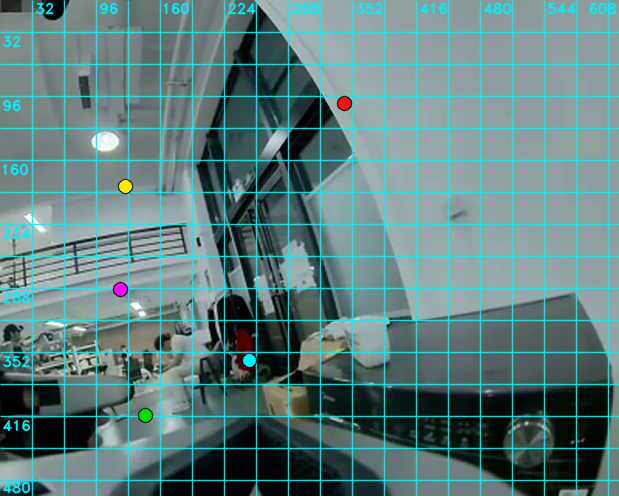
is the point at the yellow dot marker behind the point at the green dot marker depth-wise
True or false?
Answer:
True
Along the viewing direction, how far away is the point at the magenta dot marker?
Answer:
Maybe 3.95 meters.
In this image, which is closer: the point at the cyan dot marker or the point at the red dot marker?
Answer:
The point at the red dot marker is nearer the lens.
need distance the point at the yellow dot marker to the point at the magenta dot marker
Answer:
That's roughly 2.72 meters.
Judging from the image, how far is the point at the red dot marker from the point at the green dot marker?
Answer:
Roughly 4.26 meters.
